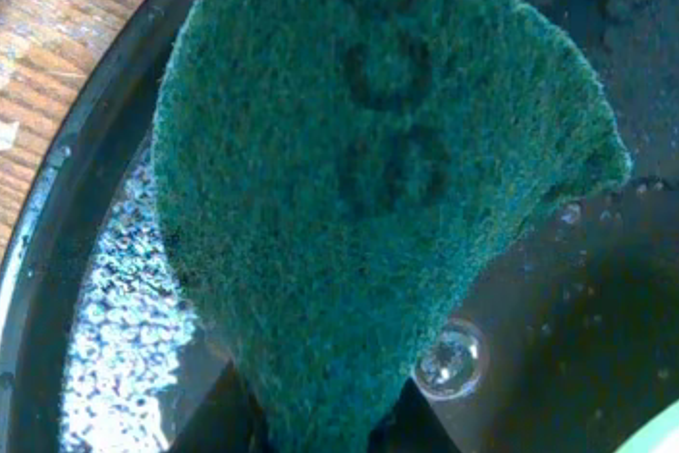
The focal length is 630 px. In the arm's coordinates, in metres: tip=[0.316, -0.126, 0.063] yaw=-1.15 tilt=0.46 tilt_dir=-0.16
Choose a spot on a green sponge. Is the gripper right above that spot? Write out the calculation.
Green sponge: pixel (382, 116)
Spot straight below the gripper: (307, 359)
Error right in the picture ≈ 0.003 m
Error up in the picture ≈ 0.038 m
Picture right, in the arm's axes = (cos(yaw), sin(yaw)) = (cos(-1.15), sin(-1.15)) = (0.408, -0.913)
Picture up, in the arm's axes = (-sin(yaw), cos(yaw)) = (0.913, 0.408)
Move = error right × picture right + error up × picture up = 0.003 × (0.408, -0.913) + 0.038 × (0.913, 0.408) = (0.036, 0.013) m
New position = tip + move = (0.316, -0.126) + (0.036, 0.013) = (0.352, -0.113) m
Distance to move = √(0.036² + 0.013²) = 0.038 m
Lined up (within 0.02 m)? 0.038 ≥ 0.02, so no
